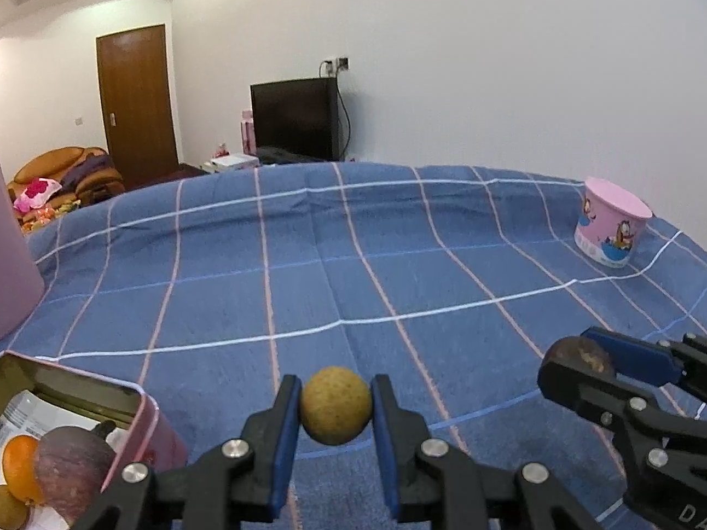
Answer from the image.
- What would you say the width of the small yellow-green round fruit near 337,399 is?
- I'd put it at 2.5 centimeters.
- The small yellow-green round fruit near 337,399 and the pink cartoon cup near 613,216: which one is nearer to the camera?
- Going with the small yellow-green round fruit.
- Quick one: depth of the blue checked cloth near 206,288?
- Approximately 27.3 centimeters.
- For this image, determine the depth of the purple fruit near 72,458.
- The purple fruit near 72,458 sits about 9.6 centimeters away.
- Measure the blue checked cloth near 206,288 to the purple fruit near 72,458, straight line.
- I get 19.3 centimeters.
